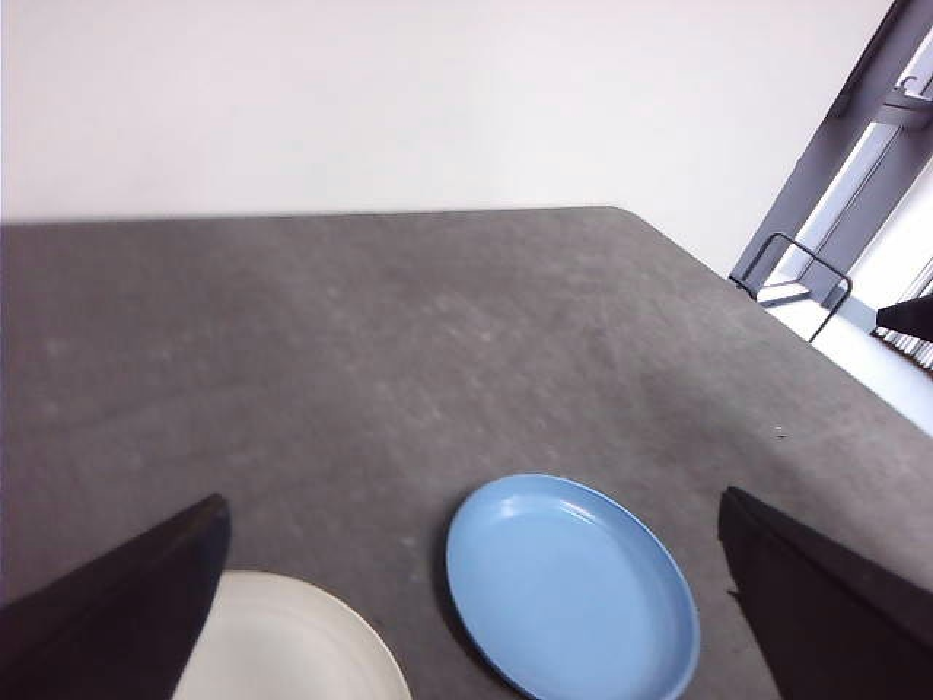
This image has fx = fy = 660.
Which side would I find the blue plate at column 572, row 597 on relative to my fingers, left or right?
right

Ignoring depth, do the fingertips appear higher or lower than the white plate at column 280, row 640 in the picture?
higher

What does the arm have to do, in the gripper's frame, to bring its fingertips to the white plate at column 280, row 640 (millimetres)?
left 123, down 242, forward 218

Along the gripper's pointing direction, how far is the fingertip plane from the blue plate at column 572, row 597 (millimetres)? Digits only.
303

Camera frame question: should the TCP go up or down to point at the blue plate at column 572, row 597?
down

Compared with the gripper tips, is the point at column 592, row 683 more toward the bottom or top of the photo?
bottom

